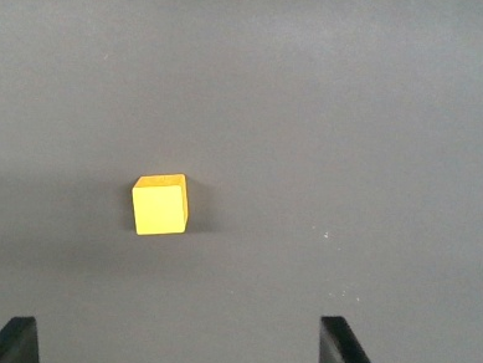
How wide is the yellow block where the fingers would close on it, in millimetres? Roughly is fine. Leave out the unit.
59
What is the depth value of the yellow block, in millimetres? Roughly is fine. Leave out the unit.
490
